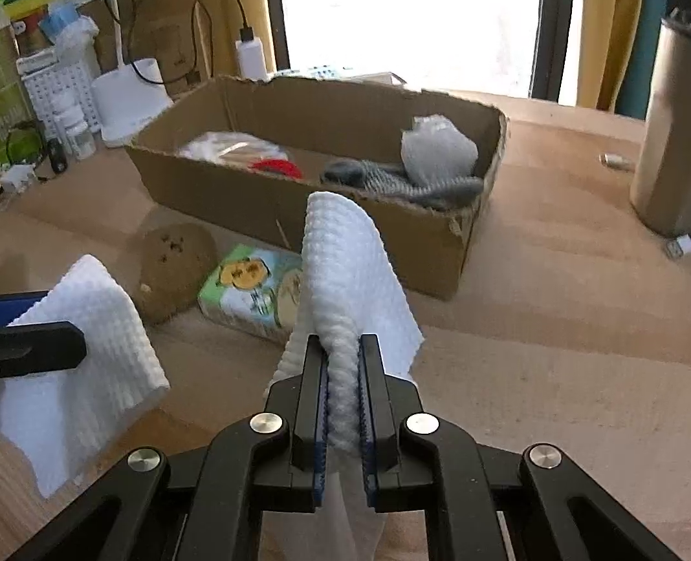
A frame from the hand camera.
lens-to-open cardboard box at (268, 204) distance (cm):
23
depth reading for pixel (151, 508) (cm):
6
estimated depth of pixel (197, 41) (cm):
45
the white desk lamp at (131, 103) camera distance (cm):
41
